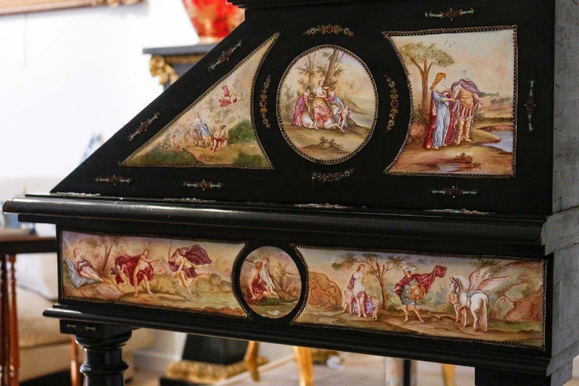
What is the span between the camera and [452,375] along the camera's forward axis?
389cm

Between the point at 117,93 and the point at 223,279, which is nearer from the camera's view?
the point at 223,279

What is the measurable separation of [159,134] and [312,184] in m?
0.49

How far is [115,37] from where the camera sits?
523 cm

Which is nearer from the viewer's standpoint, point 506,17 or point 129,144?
point 506,17

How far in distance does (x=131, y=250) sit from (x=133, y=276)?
78 millimetres

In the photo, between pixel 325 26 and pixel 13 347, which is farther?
pixel 13 347

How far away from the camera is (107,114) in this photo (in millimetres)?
5293

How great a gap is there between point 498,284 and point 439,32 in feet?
1.98

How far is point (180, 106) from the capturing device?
7.29ft

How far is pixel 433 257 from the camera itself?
1.89m

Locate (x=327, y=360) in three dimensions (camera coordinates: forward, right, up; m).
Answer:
(4.92, 0.23, -1.02)

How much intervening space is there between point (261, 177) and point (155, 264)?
0.43 m

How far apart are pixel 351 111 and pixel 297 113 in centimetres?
15

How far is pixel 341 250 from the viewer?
2004 mm

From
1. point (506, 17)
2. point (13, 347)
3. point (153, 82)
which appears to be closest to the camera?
point (506, 17)

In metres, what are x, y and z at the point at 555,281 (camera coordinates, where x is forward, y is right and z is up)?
(1.78, 0.59, -0.20)

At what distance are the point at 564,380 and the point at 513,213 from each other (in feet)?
1.41

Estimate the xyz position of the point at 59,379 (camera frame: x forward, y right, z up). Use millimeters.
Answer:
(4609, -1320, -1066)

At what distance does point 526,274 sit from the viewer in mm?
1796

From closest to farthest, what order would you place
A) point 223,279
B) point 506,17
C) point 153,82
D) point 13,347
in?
point 506,17
point 223,279
point 13,347
point 153,82

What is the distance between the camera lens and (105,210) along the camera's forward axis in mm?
2275

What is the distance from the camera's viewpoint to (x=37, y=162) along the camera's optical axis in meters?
5.66
